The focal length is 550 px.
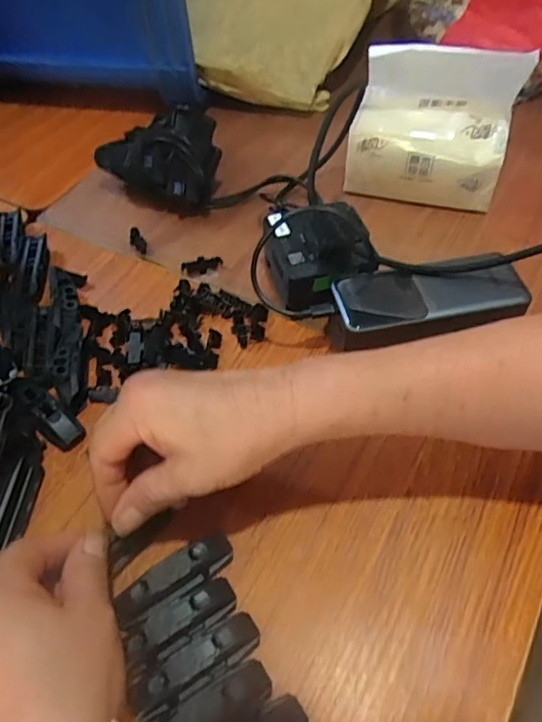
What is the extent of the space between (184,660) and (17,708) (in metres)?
0.09

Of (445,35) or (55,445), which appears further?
(445,35)

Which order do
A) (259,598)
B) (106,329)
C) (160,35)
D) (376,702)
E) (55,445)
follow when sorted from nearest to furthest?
(376,702) < (259,598) < (55,445) < (106,329) < (160,35)

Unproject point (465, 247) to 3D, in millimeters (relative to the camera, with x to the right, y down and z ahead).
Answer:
(173, -101, 493)

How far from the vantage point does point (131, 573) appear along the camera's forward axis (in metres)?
0.32

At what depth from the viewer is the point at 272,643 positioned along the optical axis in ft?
0.95

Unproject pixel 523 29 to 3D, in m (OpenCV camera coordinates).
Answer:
(0.253, -0.333, 0.566)

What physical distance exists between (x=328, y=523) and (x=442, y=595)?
0.08 meters

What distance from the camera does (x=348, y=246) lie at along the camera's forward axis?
1.306 feet

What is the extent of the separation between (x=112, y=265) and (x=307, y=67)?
313mm

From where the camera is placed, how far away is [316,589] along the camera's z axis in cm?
31.1

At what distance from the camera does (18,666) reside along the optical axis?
217mm

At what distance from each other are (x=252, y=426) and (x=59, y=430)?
163 millimetres

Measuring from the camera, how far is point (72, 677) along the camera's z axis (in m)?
0.22

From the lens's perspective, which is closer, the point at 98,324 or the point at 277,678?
the point at 277,678

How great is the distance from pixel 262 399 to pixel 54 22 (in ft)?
1.71

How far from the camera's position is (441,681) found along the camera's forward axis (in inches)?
11.00

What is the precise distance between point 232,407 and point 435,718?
0.613 feet

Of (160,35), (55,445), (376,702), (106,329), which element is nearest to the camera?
(376,702)

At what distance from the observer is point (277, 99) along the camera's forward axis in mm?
614

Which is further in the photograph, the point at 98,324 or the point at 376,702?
the point at 98,324

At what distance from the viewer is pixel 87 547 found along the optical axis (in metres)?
0.29

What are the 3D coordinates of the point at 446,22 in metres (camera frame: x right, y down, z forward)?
(0.188, -0.362, 0.604)
